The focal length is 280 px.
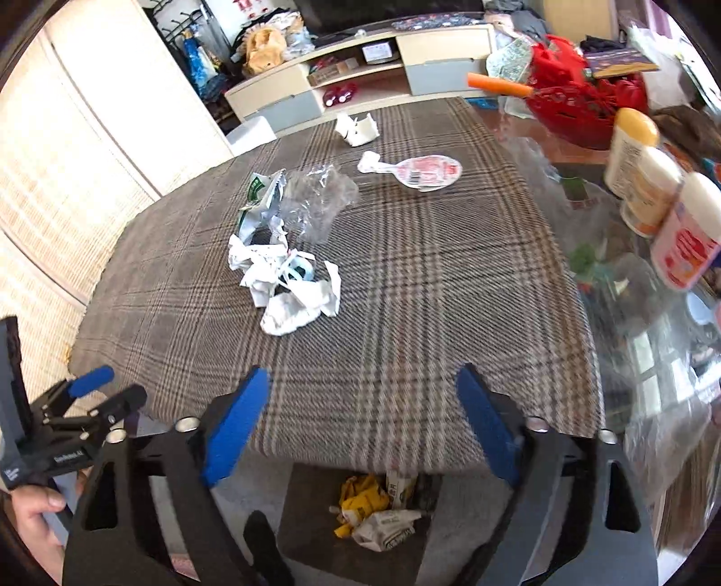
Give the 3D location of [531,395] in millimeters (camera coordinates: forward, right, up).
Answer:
(146, 111, -63)

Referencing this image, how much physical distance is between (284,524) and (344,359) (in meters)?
0.288

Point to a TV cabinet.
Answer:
[360, 77]

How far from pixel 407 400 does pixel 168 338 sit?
291mm

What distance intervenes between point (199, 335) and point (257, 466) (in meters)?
0.458

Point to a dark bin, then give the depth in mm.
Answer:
[360,518], 345 mm

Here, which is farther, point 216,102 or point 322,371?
point 216,102

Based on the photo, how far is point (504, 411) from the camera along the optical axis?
73mm

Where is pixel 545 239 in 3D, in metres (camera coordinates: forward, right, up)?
(0.195, 0.158, 0.049)

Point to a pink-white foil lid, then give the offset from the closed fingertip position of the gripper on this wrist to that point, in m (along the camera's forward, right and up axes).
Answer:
[423,171], offset (0.131, 0.064, 0.165)

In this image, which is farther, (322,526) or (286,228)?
(322,526)

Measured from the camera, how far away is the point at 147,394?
9.76 inches

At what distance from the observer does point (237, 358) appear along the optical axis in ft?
0.768

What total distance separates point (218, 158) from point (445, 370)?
4.207 feet

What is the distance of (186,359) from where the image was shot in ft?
0.835

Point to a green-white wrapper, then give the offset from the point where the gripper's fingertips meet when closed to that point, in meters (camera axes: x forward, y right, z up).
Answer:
(259, 203), offset (0.105, -0.093, 0.123)

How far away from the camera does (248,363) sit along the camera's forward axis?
0.228 m

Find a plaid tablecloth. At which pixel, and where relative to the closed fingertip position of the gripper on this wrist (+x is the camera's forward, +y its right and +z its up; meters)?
(405, 316), offset (0.076, 0.033, 0.022)

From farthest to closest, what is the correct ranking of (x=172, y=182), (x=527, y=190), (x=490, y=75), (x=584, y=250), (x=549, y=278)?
(x=490, y=75), (x=172, y=182), (x=584, y=250), (x=527, y=190), (x=549, y=278)

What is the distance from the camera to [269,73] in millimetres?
1054

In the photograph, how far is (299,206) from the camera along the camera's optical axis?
0.264 metres

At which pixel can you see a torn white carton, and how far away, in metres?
(358, 128), 0.360 metres

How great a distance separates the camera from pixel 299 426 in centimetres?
18.5
